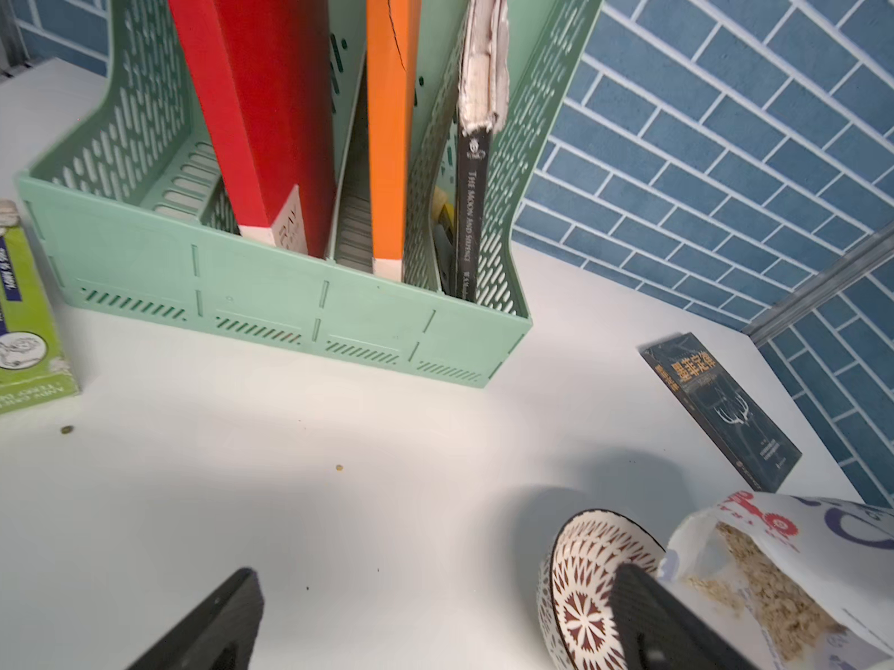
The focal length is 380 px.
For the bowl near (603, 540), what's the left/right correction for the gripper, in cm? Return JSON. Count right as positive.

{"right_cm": 11.9}

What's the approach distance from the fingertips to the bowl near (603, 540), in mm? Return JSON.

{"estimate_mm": 123}

